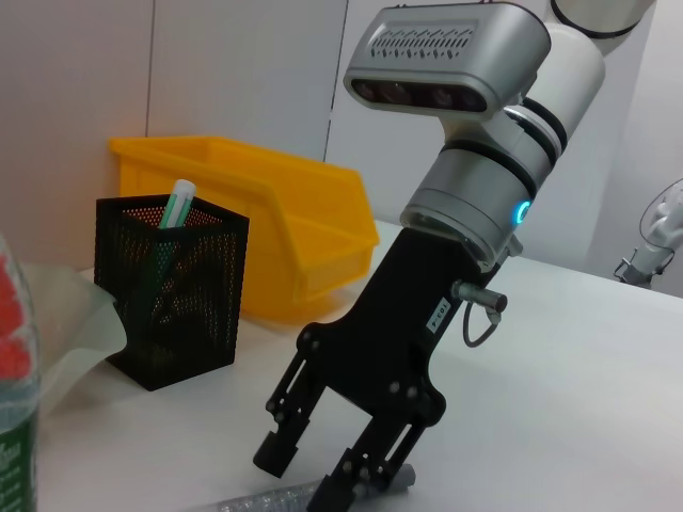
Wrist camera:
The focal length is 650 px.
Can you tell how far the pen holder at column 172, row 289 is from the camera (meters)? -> ~0.407 meters.
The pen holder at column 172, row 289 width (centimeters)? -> ~8.7 centimeters.
